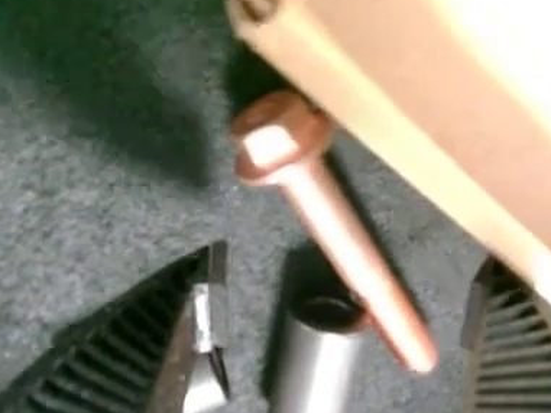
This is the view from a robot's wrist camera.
Estimate the distance between the camera and the cardboard box @ 495,149. Tell me briefly. Its depth is about 128 millimetres.
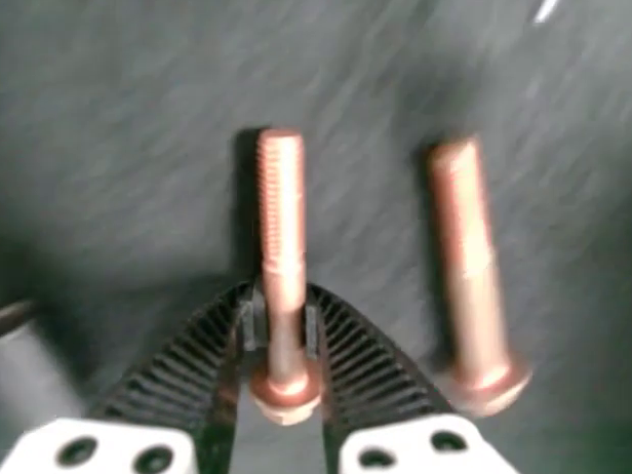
Estimate the distance between the camera and the bolt @ 280,226. Tell me briefly. Its depth is about 111 millimetres.
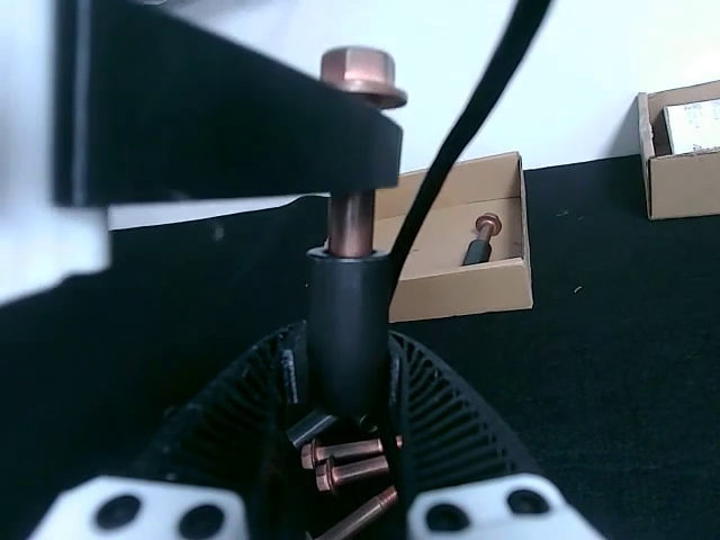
Estimate the distance between the camera and the black sleeve @ 350,293. Tell me briefly. Its depth is about 111 millimetres.
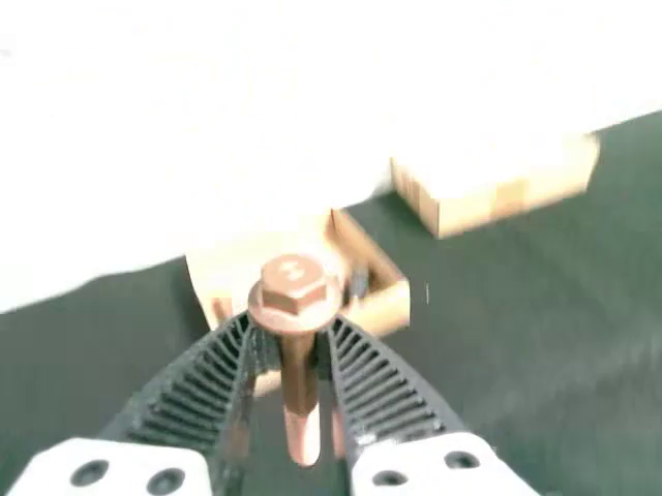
Estimate the distance between the camera and the surface at 269,446. Tell me briefly. Its depth is about 326 millimetres.
